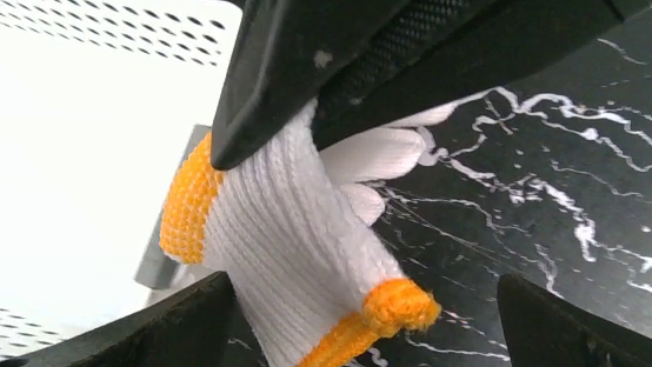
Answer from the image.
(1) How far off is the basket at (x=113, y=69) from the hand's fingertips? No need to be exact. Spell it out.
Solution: thirty centimetres
